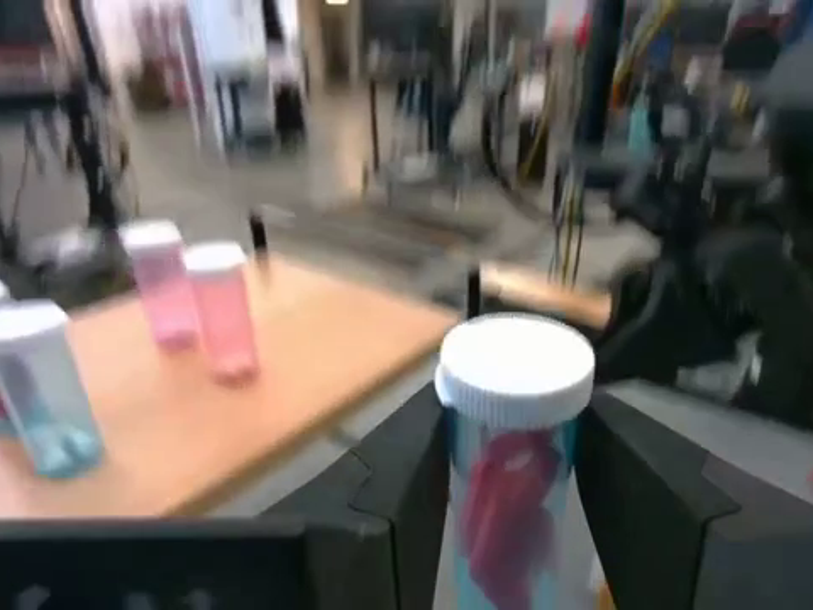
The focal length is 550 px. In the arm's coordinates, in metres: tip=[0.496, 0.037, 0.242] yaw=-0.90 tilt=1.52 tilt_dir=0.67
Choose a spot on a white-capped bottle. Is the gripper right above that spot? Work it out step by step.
White-capped bottle: pixel (512, 449)
Spot straight below the gripper: (512, 405)
Error right in the picture ≈ -0.003 m
Error up in the picture ≈ -0.021 m
Picture right, in the arm's axes = (cos(yaw), sin(yaw)) = (cos(-0.90), sin(-0.90)) = (0.622, -0.783)
Picture up, in the arm's axes = (-sin(yaw), cos(yaw)) = (0.783, 0.622)
Move = error right × picture right + error up × picture up = -0.003 × (0.622, -0.783) + (-0.021) × (0.783, 0.622) = (-0.018, -0.011) m
New position = tip + move = (0.496, 0.037) + (-0.018, -0.011) = (0.478, 0.026) m
Length of the move = √((-0.018)² + (-0.011)²) = 0.021 m
Lined up (within 0.02 m)? 0.021 ≥ 0.02, so no
